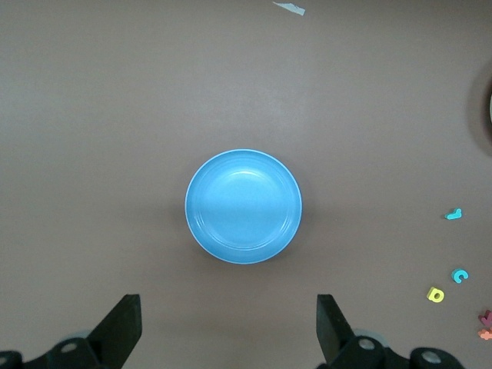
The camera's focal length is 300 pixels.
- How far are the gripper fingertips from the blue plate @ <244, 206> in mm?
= 359
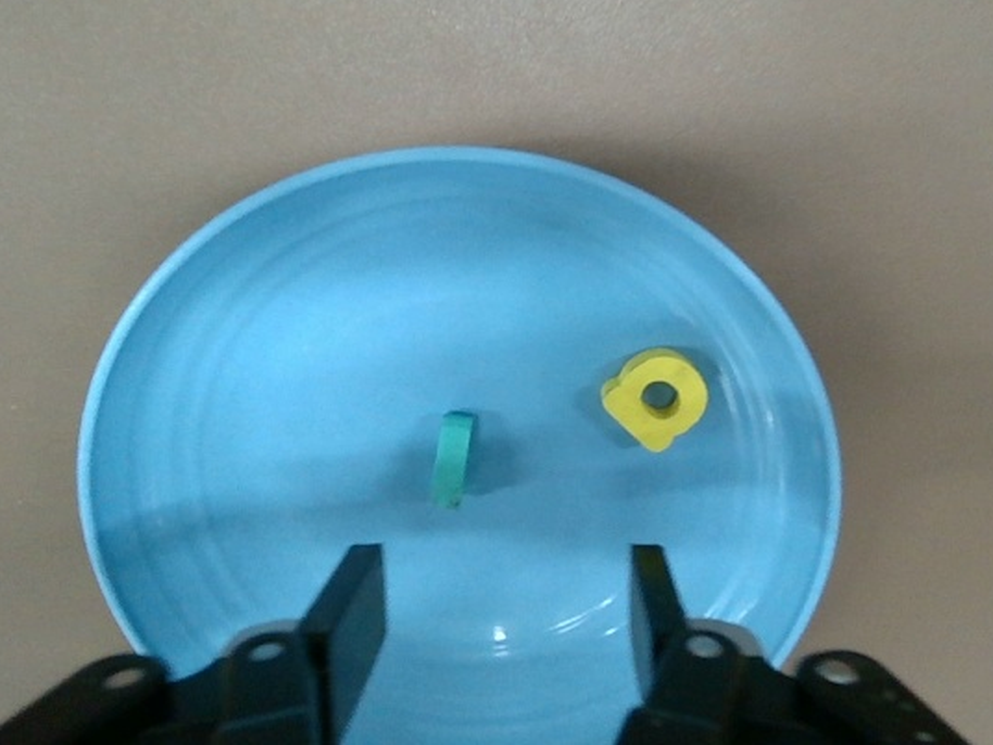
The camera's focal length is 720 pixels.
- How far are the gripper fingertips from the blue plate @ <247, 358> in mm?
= 90
